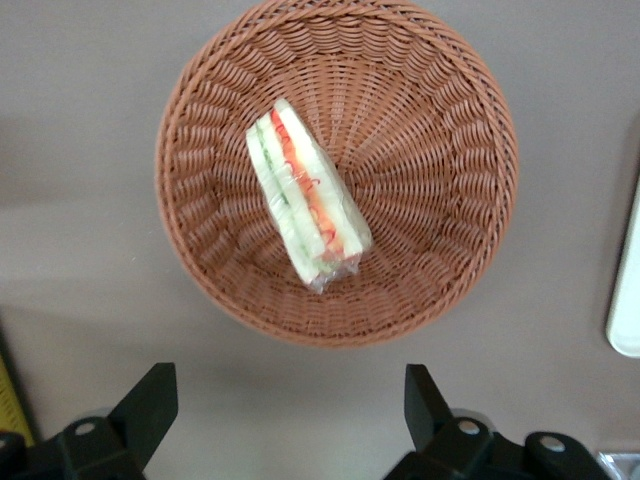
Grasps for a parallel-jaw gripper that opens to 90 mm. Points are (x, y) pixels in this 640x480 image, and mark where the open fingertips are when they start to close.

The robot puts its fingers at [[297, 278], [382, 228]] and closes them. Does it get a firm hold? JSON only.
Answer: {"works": true}

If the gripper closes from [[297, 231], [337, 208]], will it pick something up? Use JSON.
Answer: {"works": false, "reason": "too_narrow"}

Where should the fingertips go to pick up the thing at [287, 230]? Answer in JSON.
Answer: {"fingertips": [[280, 244], [356, 195]]}

